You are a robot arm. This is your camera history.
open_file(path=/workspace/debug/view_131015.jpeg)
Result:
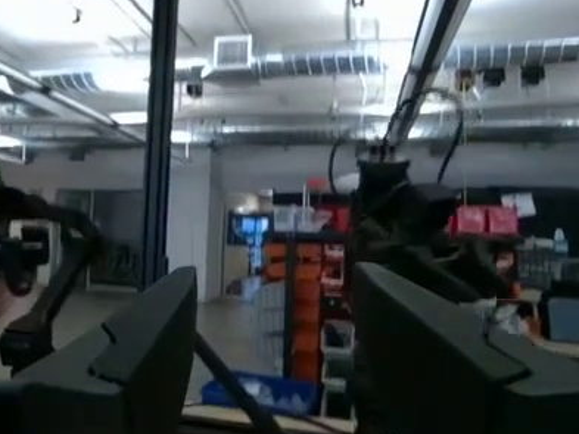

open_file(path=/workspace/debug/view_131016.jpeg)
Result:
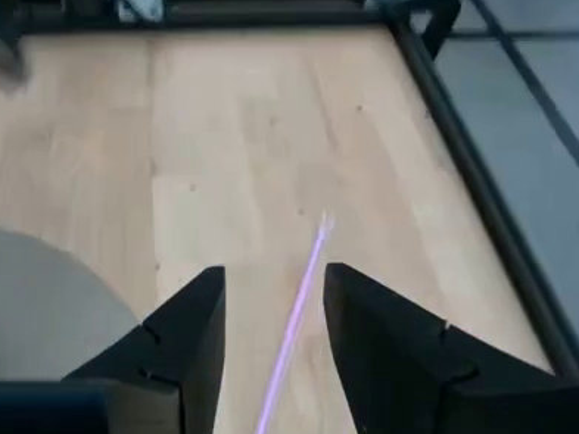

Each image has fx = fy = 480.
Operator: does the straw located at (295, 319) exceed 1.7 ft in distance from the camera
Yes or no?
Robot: no
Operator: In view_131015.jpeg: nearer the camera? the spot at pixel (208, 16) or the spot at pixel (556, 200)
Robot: The spot at pixel (208, 16) is closest.
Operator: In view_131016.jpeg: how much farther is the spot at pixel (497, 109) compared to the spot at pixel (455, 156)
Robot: Estimated 5.3 ft.
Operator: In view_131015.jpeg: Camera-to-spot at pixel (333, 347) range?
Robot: The depth is 8.4 ft.
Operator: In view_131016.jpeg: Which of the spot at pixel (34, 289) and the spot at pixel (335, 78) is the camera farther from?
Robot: The spot at pixel (335, 78), it's more distant.
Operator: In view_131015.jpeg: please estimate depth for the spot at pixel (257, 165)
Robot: 18.1 ft from the camera.
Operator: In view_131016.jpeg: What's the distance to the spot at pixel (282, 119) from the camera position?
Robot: Depth: 1.7 ft.
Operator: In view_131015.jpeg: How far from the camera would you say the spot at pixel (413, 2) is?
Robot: That's 12.4 ft.
